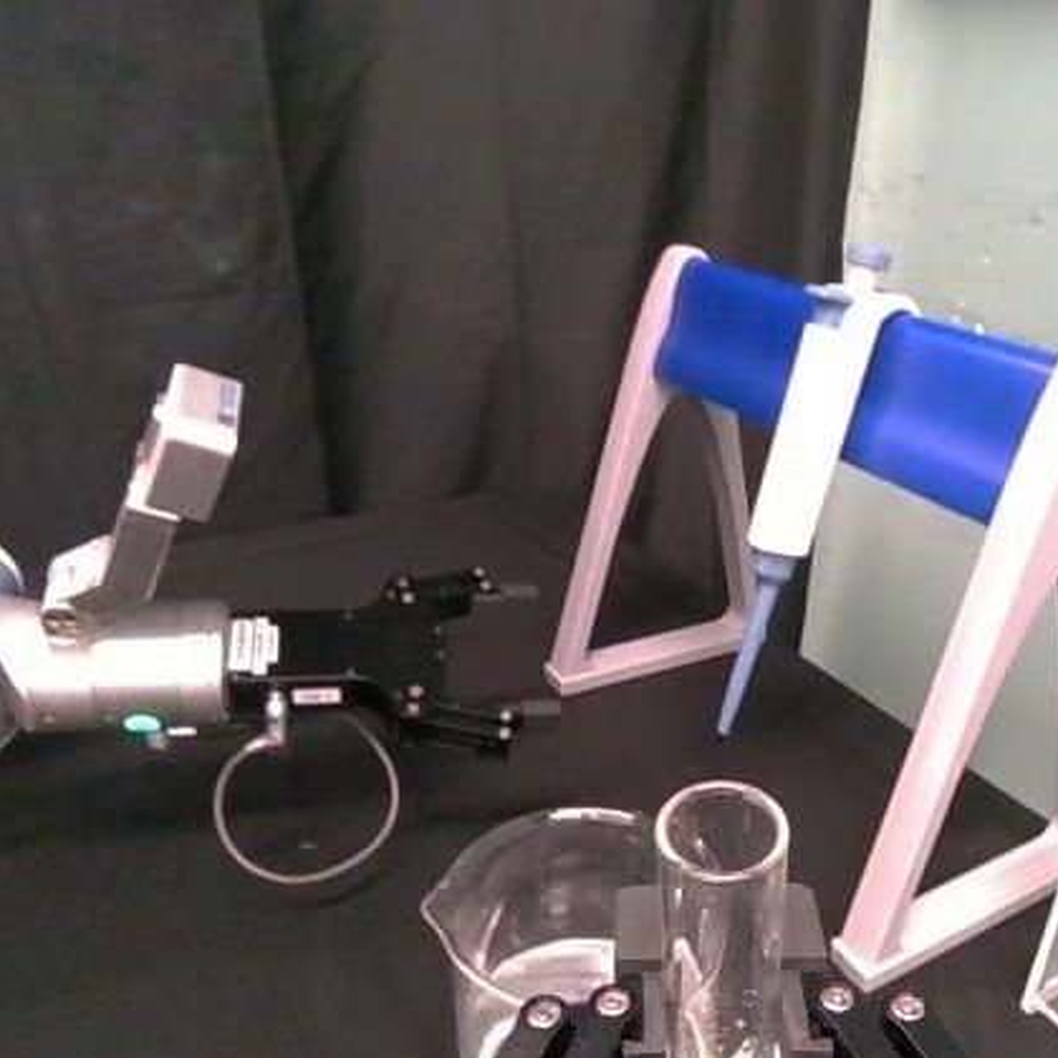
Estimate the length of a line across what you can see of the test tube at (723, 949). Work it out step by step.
True size ≈ 1.6 cm
Edges: (665, 949), (781, 949)
Size in the image = 781 - 665 = 116 px
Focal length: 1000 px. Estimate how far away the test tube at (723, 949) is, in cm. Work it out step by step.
Depth = focal length × true size / size in the image = 1000 × 1.6 / 116 = 13.8 cm
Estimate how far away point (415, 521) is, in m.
0.88
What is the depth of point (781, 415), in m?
0.44
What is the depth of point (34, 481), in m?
0.76
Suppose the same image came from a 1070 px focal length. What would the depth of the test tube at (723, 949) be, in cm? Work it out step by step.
Depth = focal length × true size / size in the image = 1070 × 1.6 / 116 = 14.8 cm
